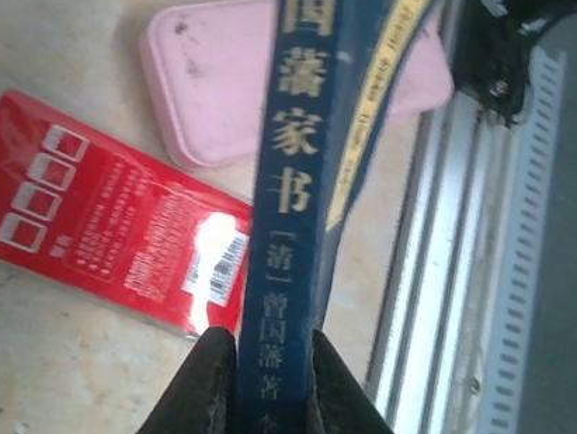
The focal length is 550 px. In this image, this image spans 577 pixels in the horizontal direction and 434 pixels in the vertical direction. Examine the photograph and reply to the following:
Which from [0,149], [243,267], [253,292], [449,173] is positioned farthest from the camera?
[449,173]

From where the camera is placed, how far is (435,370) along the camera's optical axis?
381mm

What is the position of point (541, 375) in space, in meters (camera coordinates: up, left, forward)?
(-0.118, -0.189, 0.435)

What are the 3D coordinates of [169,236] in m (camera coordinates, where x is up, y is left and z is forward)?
(-0.010, 0.062, 0.286)

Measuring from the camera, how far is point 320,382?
7.4 cm

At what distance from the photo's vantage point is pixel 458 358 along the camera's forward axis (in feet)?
1.283

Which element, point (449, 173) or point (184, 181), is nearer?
point (184, 181)

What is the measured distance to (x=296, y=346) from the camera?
0.247 feet

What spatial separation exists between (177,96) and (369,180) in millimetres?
146

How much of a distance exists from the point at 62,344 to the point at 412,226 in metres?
0.229

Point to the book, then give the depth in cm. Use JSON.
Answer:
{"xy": [289, 174], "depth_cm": 7.3}

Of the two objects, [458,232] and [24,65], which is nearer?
[24,65]

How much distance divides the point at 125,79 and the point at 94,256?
0.320 ft

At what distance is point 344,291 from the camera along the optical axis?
13.74 inches

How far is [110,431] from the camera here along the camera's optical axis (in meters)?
0.277

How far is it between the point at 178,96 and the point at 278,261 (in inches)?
8.68

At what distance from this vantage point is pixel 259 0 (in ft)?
0.994

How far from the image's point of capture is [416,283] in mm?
378
